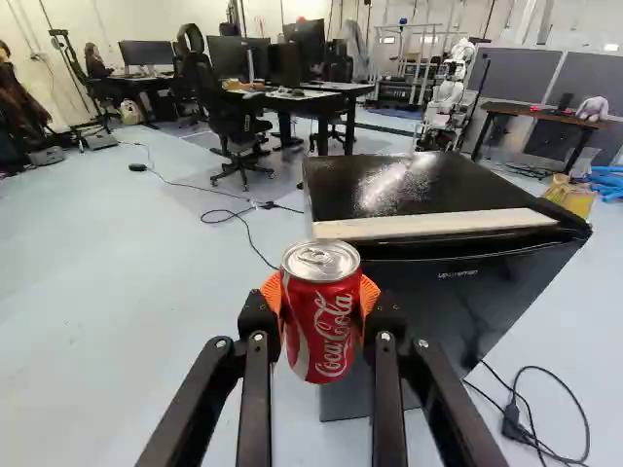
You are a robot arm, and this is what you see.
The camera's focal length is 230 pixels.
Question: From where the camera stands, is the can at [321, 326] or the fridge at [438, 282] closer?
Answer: Looks like the can.

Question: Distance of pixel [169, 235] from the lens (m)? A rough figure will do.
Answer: About 1.66 metres from the camera.

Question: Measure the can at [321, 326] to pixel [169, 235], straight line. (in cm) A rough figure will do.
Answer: Roughly 185 centimetres in a straight line.

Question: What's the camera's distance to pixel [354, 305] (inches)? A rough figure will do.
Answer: Depth: 6 inches.

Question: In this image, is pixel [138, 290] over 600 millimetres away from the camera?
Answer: yes

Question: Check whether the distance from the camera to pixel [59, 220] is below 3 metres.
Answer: yes

